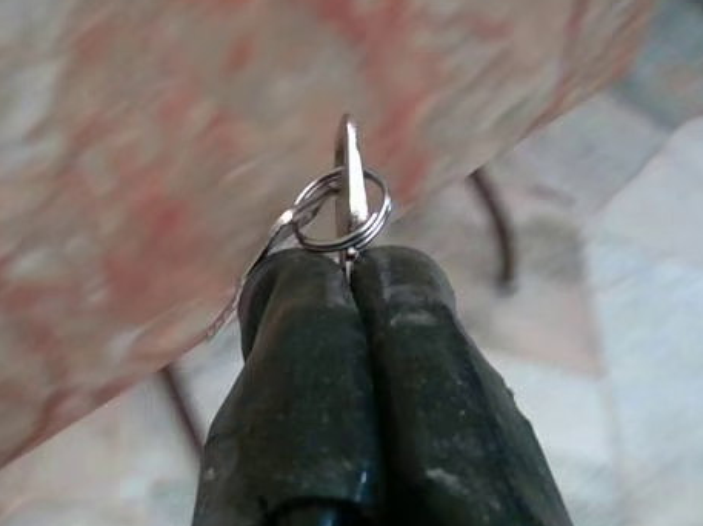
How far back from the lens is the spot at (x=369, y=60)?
It's roughly 445 millimeters from the lens.

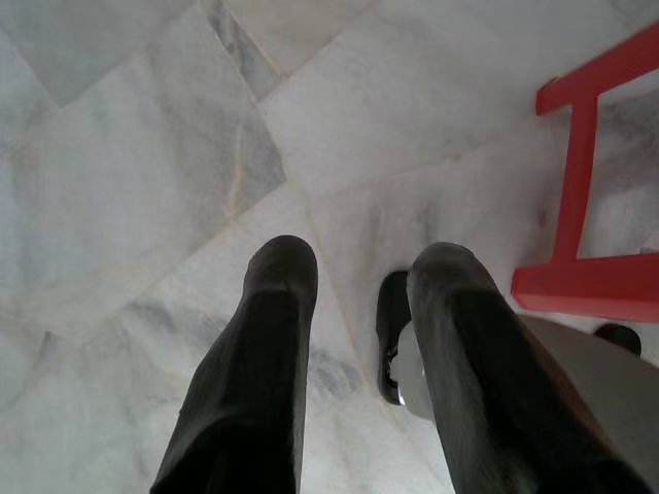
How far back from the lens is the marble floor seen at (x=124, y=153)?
It's roughly 667 millimeters from the lens.

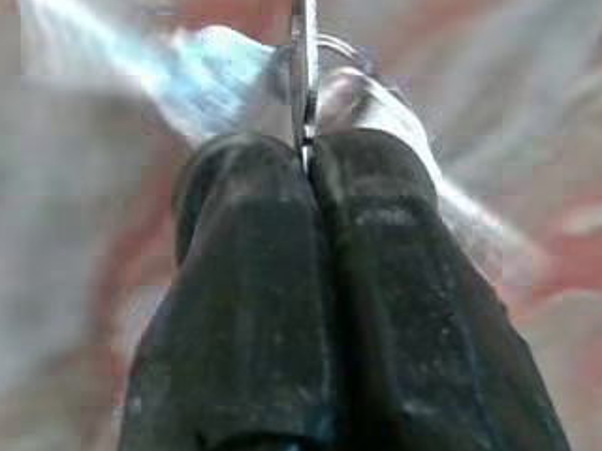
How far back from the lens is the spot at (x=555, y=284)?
It's roughly 243 millimeters from the lens.

